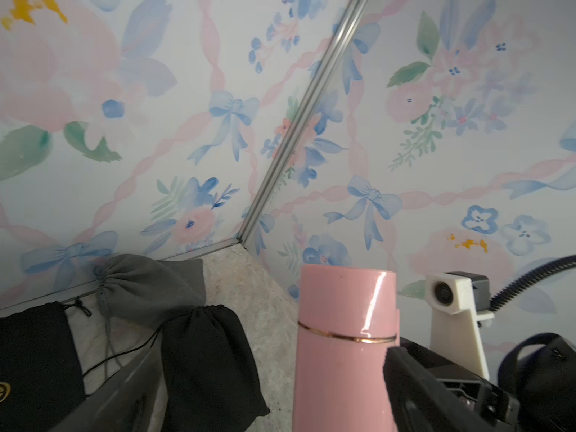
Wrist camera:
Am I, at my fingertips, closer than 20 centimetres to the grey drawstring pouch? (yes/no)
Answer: no
